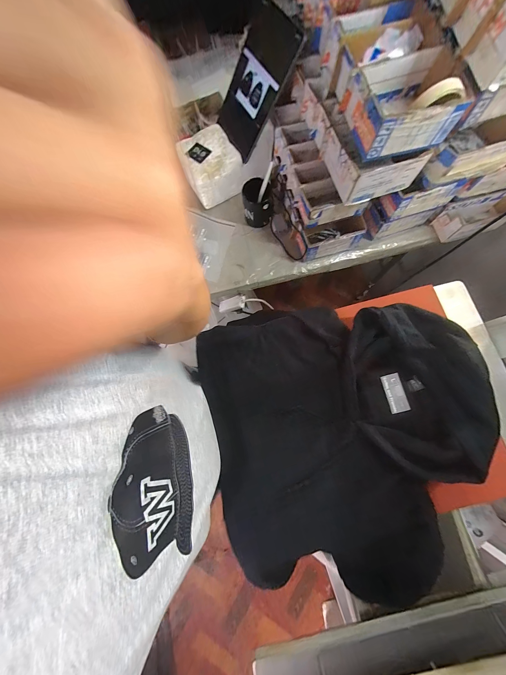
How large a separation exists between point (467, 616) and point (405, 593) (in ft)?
0.35

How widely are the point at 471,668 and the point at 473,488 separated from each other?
220 mm

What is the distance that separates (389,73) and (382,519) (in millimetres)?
776

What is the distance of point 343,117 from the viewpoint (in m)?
0.47

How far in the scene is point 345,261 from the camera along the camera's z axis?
2.257ft

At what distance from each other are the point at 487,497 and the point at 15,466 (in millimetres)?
636

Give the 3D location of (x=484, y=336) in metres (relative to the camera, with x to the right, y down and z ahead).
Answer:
(0.482, -0.002, 0.494)

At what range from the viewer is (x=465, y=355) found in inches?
16.58

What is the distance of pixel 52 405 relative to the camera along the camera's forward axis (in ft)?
0.52

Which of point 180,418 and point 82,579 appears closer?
point 82,579

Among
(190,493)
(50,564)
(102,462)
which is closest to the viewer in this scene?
(50,564)

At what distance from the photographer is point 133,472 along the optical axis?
212mm

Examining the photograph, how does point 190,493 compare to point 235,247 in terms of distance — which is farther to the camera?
point 235,247

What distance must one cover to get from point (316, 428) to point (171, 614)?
1.51 m

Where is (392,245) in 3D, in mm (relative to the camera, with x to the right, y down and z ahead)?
(401, -264, 683)

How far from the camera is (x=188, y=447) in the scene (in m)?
0.32

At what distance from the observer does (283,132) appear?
1.979ft

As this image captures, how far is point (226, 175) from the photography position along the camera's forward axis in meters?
0.67

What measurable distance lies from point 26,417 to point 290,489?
412mm

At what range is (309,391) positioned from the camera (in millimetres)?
468

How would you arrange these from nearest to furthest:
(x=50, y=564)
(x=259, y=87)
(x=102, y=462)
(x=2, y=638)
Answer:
(x=2, y=638)
(x=50, y=564)
(x=102, y=462)
(x=259, y=87)

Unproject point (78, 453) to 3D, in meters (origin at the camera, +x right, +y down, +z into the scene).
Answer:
(-0.122, 0.081, 0.167)

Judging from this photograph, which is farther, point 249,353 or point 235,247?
point 235,247
